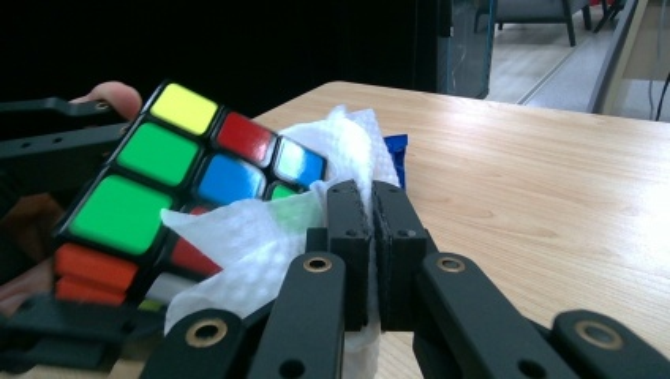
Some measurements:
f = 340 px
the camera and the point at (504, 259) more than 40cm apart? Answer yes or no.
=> no
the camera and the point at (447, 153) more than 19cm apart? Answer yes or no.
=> yes
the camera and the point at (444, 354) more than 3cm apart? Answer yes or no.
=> yes
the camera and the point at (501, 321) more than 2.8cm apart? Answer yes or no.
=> yes
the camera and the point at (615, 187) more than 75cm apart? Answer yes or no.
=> no
